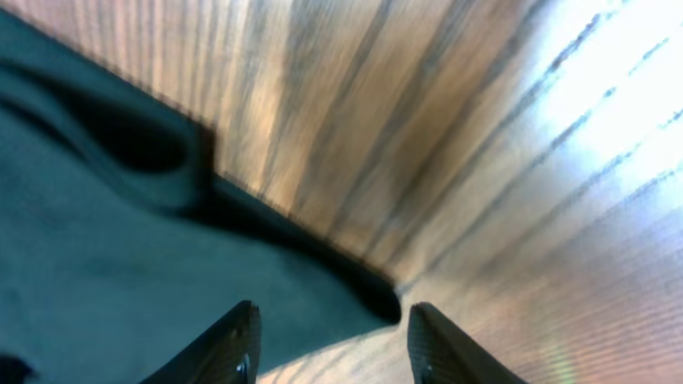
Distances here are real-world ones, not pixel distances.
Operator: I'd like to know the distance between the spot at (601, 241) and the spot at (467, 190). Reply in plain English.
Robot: About 1.3 inches apart.
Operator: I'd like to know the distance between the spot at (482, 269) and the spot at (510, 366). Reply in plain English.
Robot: About 2.4 inches apart.
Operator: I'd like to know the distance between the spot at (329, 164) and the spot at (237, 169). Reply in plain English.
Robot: About 1.0 inches apart.
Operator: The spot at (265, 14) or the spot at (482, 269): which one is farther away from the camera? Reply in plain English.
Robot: The spot at (482, 269), by depth.
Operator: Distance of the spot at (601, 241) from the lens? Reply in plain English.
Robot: Roughly 3.3 inches from the viewpoint.
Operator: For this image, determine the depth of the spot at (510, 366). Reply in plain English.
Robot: The spot at (510, 366) sits about 5.3 inches away.
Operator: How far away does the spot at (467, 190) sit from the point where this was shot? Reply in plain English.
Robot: Somewhere near 3.2 inches.
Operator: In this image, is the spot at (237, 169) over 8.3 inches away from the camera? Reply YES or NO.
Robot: NO
